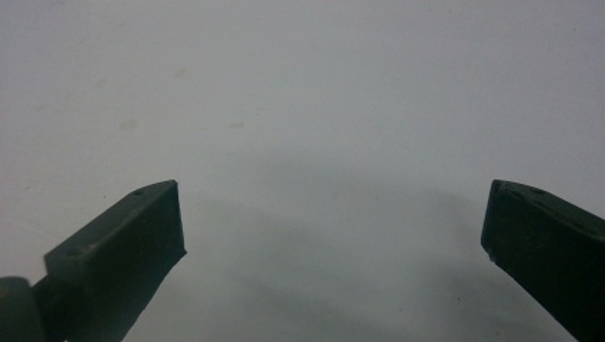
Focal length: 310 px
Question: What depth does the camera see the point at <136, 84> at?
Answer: approx. 7.0 in

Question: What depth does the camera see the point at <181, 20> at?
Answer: approx. 8.4 in

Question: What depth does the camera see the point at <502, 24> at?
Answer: approx. 6.9 in

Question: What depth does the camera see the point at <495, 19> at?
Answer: approx. 7.1 in

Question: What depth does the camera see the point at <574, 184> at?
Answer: approx. 4.7 in

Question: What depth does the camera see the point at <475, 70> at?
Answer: approx. 6.2 in

